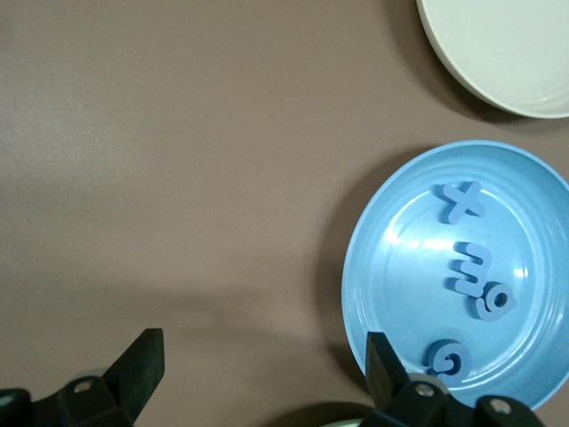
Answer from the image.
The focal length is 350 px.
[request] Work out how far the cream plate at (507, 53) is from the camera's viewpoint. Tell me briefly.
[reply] The distance from the camera to the cream plate at (507, 53) is 260 mm.
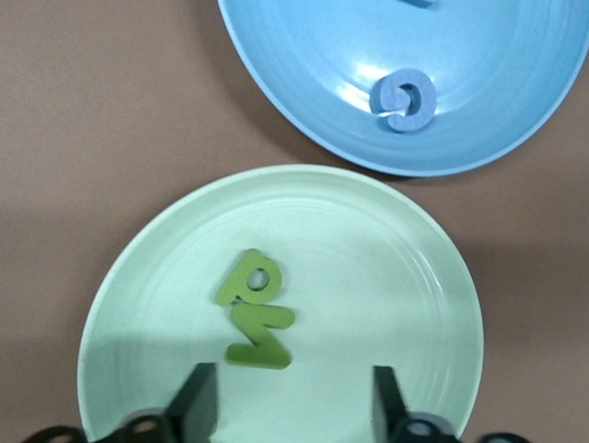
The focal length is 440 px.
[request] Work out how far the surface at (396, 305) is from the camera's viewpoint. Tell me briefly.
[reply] The distance from the camera to the surface at (396, 305) is 241 mm.
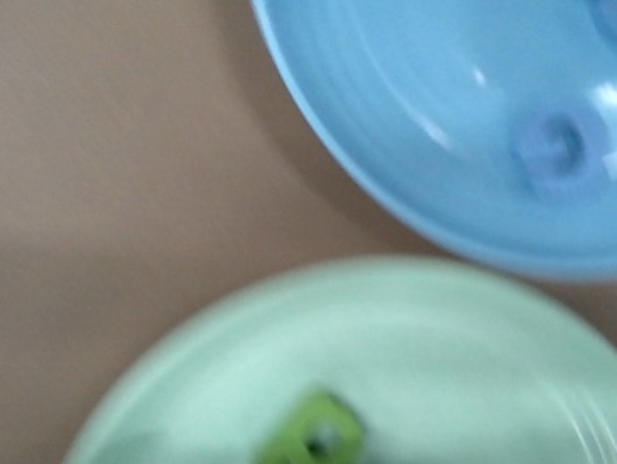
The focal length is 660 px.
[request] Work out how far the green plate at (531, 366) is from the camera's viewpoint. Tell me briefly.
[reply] The distance from the camera to the green plate at (531, 366) is 209 mm.
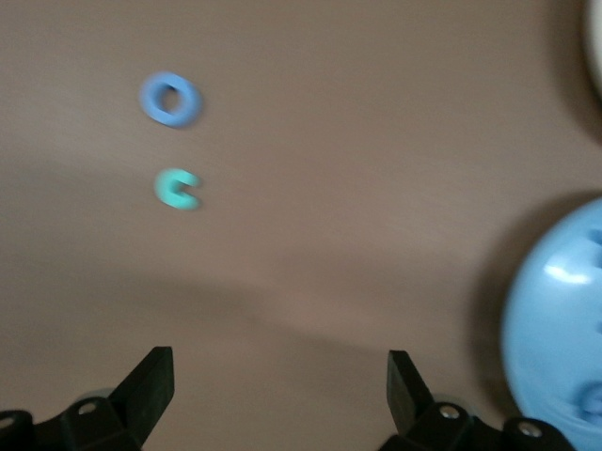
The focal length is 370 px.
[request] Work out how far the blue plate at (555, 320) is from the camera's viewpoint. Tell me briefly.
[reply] The distance from the camera to the blue plate at (555, 320) is 272 mm.
